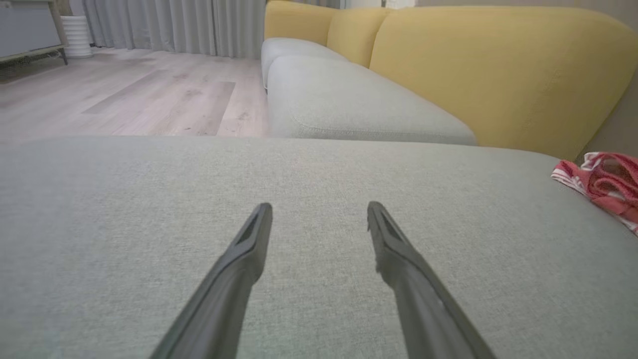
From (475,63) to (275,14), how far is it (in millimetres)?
2246

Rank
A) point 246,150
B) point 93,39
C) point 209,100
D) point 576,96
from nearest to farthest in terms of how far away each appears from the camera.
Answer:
1. point 246,150
2. point 576,96
3. point 209,100
4. point 93,39

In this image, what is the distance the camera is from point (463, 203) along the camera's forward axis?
27.6 centimetres

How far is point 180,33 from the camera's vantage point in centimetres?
289.4

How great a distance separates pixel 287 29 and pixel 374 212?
281.2 cm

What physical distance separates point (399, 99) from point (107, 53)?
3364 millimetres

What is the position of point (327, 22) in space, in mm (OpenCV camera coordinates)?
(76, -1650, 2351)

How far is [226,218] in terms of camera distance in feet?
0.70

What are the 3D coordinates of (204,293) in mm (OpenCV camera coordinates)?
(-30, 27, 64)

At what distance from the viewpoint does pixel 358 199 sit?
0.845 ft

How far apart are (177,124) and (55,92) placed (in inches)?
38.62

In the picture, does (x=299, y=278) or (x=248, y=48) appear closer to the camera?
(x=299, y=278)

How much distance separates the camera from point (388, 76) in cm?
126.5

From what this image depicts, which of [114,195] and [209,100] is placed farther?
[209,100]

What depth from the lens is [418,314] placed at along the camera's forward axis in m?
0.06

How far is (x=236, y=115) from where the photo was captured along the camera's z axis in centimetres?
145.1

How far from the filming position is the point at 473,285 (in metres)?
0.19

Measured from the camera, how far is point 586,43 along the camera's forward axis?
0.51 m

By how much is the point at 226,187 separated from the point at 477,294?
24.2cm

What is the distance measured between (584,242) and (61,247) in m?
0.49

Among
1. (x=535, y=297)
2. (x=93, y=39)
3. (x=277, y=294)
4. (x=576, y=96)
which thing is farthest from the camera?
(x=93, y=39)

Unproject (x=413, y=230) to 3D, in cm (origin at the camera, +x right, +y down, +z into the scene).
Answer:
(8.9, 3.8, 22.9)
